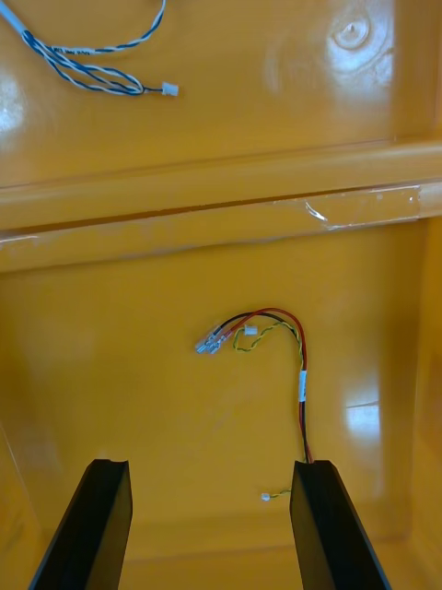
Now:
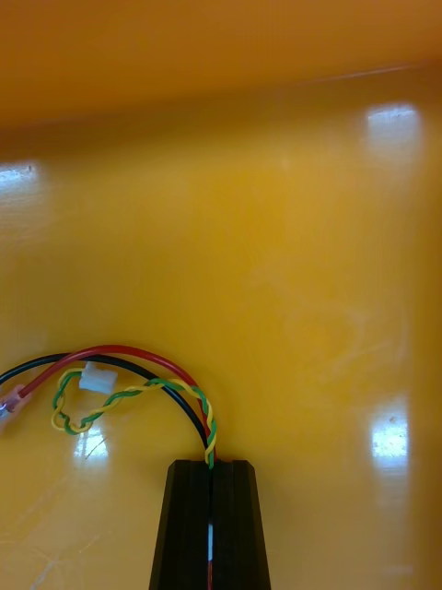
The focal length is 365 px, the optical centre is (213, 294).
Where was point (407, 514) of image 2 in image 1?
[382, 378]
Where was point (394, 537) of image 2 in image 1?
[377, 389]
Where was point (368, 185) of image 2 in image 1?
[366, 248]
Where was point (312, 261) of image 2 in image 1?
[346, 275]
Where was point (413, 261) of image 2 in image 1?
[382, 274]
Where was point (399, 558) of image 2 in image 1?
[379, 399]
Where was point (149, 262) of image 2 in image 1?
[286, 276]
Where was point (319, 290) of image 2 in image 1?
[348, 285]
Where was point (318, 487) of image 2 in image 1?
[346, 367]
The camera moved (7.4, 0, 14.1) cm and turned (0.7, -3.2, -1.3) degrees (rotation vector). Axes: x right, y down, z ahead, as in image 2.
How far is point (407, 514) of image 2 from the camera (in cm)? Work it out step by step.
In image 1: (382, 378)
Lens distortion: small
Corrected for the turn = (382, 378) rotated by (-0.7, 3.2, 1.3) degrees = (406, 389)
Shift in y = 389 - 514 = -125 px
Pixels from centre = 389 - 294 = 95 px
Depth = (focal length × move down - pixels from centre × move ahead) / shift = (365 × 0 - 95 × 14.1) / (-125) = (0 - 1339.5) / (-125) = -1339.5 / (-125) = 10.7 cm
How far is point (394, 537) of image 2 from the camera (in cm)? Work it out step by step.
In image 1: (377, 389)
Lens distortion: small
Corrected for the turn = (377, 389) rotated by (-0.7, 3.2, 1.3) degrees = (400, 400)
Shift in y = 400 - 537 = -137 px
Pixels from centre = 400 - 294 = 106 px
Depth = (focal length × move down - pixels from centre × move ahead) / shift = (365 × 0 - 106 × 14.1) / (-137) = (0 - 1494.6) / (-137) = -1494.6 / (-137) = 10.9 cm
